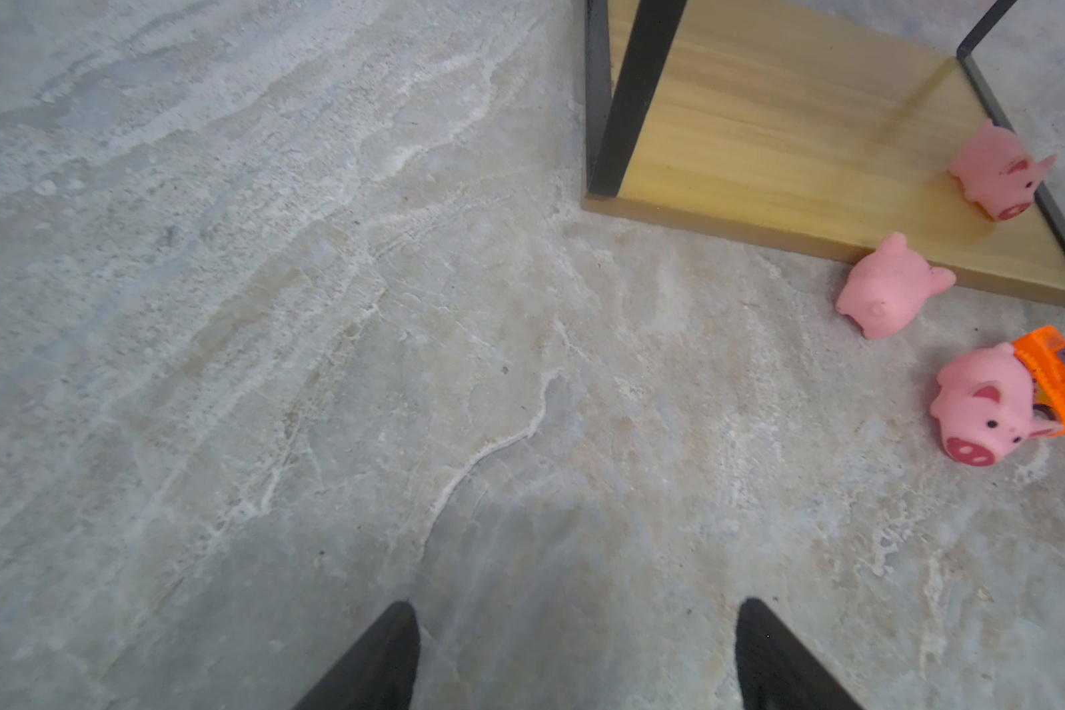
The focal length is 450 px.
- width across the snout-first pig @ 892,283: 3.8 cm
